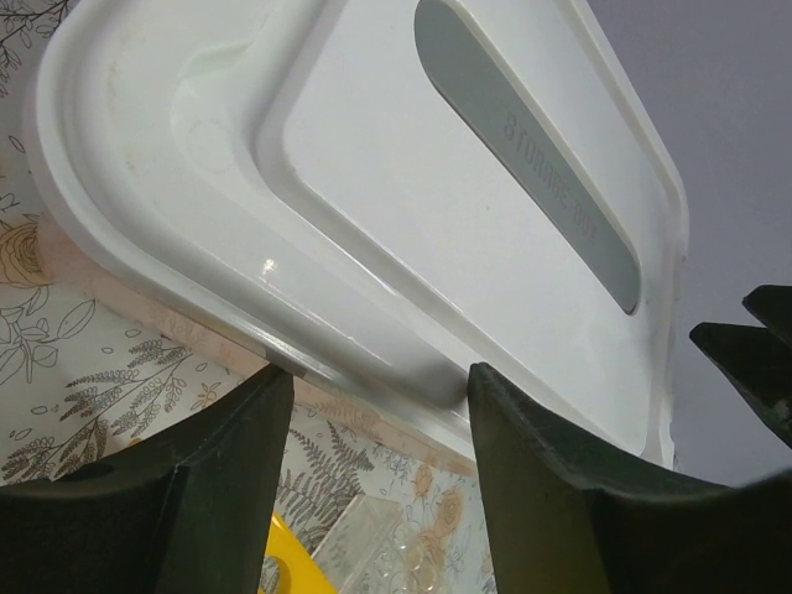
- To find the floral-print table cover at (20, 383) in a copy of this photo flipped top-to-bottom, should you look on the left or right?
- Left
- If the photo were rotated 360 degrees, which side would the white lid at (267, 173) end up on, left or right?
- Left
